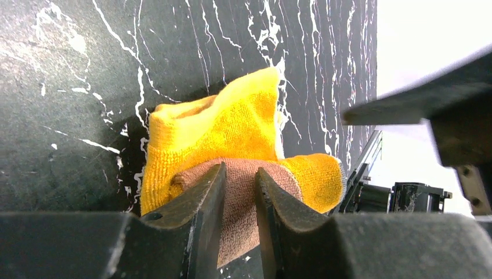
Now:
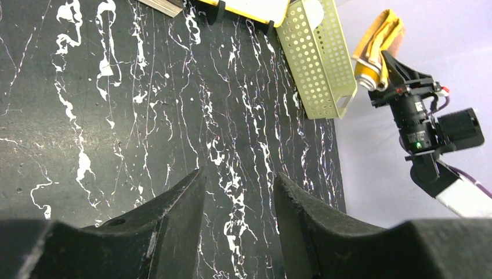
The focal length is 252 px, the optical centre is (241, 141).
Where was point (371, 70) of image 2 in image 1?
out of view
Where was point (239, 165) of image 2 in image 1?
[278, 3]
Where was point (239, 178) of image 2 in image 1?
[278, 27]
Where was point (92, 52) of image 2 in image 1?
out of view
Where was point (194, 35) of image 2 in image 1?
out of view
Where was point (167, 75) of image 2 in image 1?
out of view
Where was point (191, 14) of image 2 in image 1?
out of view
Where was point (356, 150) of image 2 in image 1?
[401, 25]
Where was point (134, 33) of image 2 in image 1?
out of view
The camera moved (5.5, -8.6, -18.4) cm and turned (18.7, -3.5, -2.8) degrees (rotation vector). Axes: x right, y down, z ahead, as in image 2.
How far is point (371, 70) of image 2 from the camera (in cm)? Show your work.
In image 1: out of view, so can't triangulate
Depth ≈ 47.6 cm
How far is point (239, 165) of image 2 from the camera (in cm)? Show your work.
In image 1: (278, 3)
Lens distortion: small
Corrected for the turn = (278, 3) rotated by (-18.7, 3.5, 2.8) degrees = (293, 98)
Disparity in y = 98 - 165 = -67 px
Pixels from centre = 98 - 141 = -43 px
Depth = (focal length * move down - pixels from centre * move ahead) / disparity = (252 * (-8.6) - (-43) * (-18.4)) / (-67) = (-2167.2 - 791.2) / (-67) = -2958.4 / (-67) = 44.2 cm
